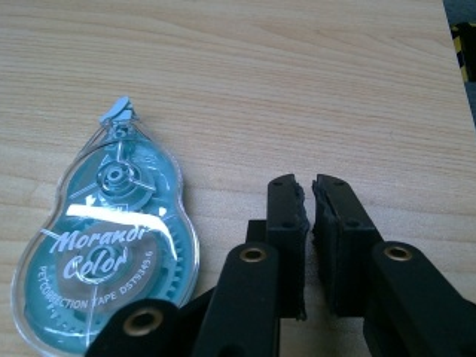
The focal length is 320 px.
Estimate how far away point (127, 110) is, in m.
0.130
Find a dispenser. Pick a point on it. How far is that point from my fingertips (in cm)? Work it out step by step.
Where the fingertips would meet: at (303, 197), depth: about 11.2 cm
Dispenser: at (107, 246), depth: about 9.5 cm
Ahead = object depth - fingertip depth = 9.5 - 11.2 = -1.7 cm
Right of the fingertips: about -5.9 cm
Down from the fingertips: about 1.3 cm
Straight-line distance = sqrt(ahead^2 + right^2 + down^2) = sqrt((-1.7)^2 + (-5.9)^2 + 1.3^2) = 6.3 cm
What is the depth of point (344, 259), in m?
0.073
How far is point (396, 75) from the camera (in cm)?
16.1
